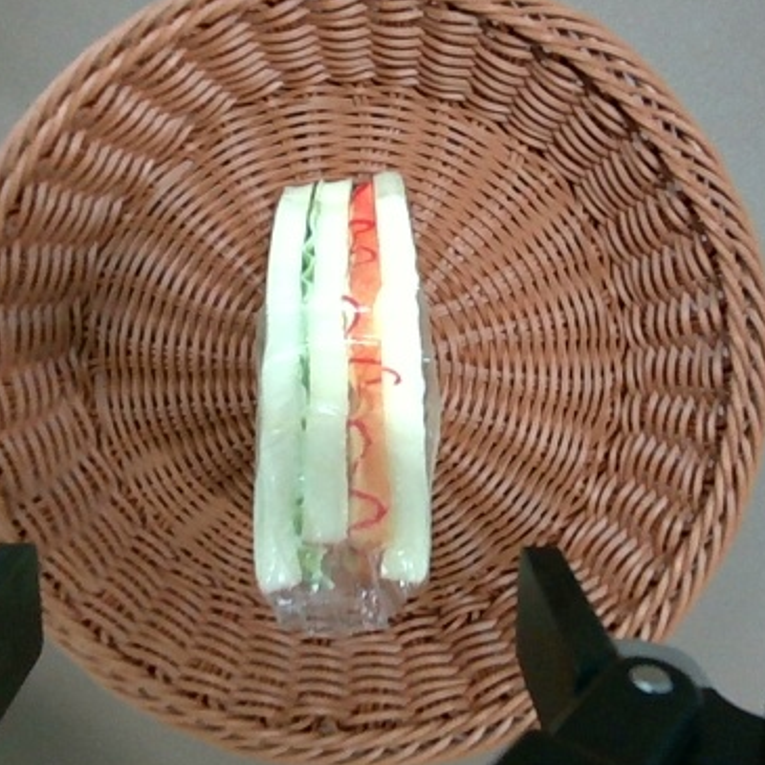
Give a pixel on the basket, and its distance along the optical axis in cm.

(91,204), 31.1 cm

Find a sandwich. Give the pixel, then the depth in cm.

(344,392), 24.1 cm

